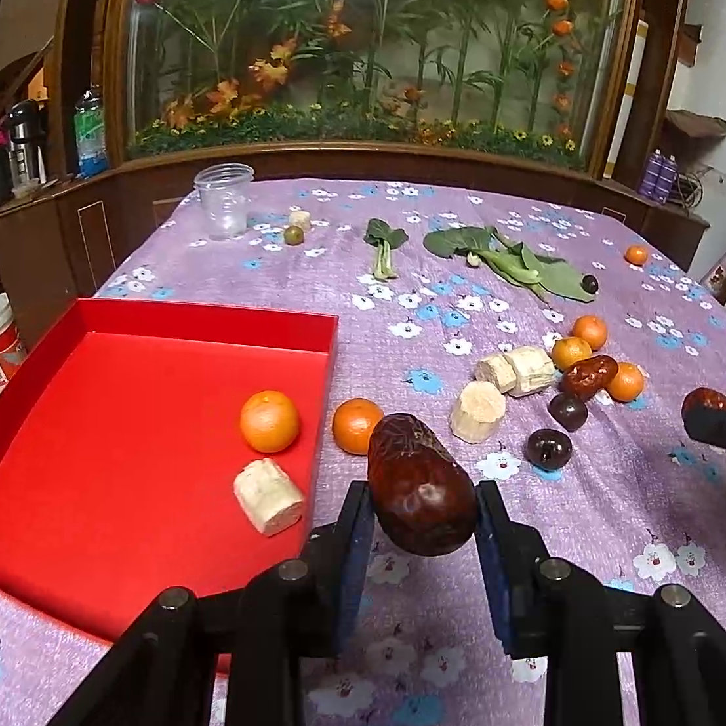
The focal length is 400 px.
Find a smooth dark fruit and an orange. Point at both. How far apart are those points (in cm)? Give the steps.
Smooth dark fruit: at (547, 449), depth ≈ 23.4 cm
Orange: at (269, 422), depth ≈ 20.6 cm
Gap across the image ≈ 15.9 cm
Depth gap = 23.4 - 20.6 = 2.8 cm
Distance = sqrt(gap across the image^2 + depth gap^2) = sqrt(15.9^2 + 2.8^2) = 16.1 cm
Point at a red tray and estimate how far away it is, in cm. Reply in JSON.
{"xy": [88, 496], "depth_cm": 16.4}
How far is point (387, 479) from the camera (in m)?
0.11
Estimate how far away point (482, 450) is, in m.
0.25
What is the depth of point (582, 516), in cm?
21.9
